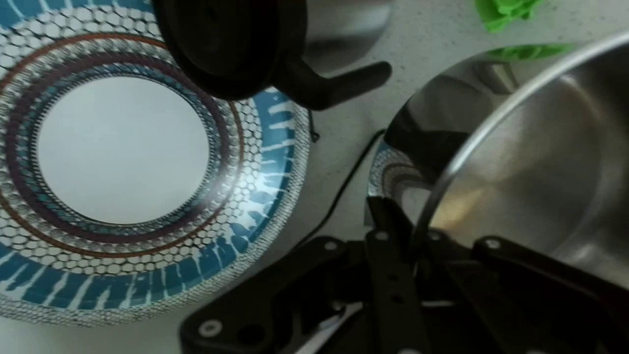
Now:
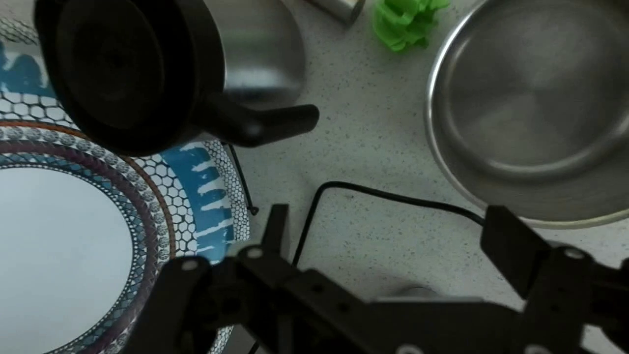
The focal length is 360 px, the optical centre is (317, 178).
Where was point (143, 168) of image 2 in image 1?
hidden
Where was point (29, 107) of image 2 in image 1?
[134, 21]
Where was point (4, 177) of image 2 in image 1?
[115, 83]
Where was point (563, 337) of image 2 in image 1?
on the gripper
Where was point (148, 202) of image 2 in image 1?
[225, 117]
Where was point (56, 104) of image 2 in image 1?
[155, 21]
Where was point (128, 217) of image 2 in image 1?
[207, 128]
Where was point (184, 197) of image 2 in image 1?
[255, 115]
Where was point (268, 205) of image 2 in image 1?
[329, 133]
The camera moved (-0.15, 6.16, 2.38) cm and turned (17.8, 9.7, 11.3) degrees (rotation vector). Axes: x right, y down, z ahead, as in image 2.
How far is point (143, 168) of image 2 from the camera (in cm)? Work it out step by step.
In image 1: hidden, so can't triangulate
Estimated depth ≈ 37.7 cm
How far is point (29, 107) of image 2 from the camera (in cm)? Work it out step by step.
In image 1: (134, 21)
Lens distortion: small
Corrected for the turn = (134, 21) rotated by (-17.8, -9.7, -11.3) degrees = (48, 177)
Parallax in y = 177 − 107 = 70 px
Pixels from centre = 177 − 178 = -1 px
Depth = (focal length × move down − pixels from centre × move ahead) / parallax = (360 × 6.16 − (-1) × 2.38) / 70 = (2217.6 − (-2.38)) / 70 = 2219.98 / 70 = 31.7 cm
